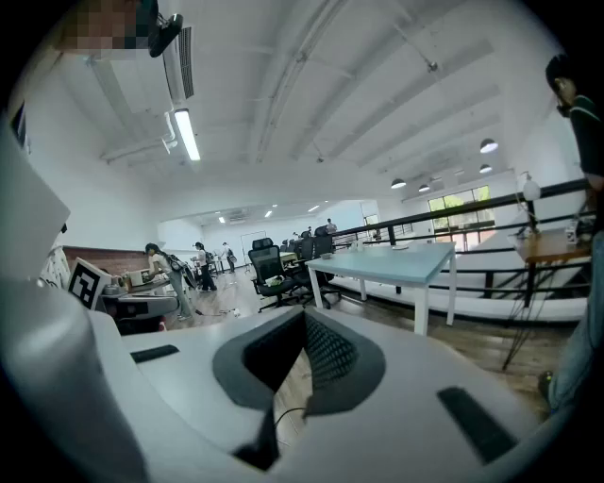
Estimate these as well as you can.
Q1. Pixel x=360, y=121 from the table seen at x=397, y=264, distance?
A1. 415.5 centimeters

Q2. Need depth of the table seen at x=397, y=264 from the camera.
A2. 73.7 centimeters

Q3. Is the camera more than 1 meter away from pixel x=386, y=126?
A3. yes

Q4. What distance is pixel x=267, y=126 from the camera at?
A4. 249.5 centimeters

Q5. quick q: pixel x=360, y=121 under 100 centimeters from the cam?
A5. no

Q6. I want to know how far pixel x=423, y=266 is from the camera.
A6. 58.3 centimeters

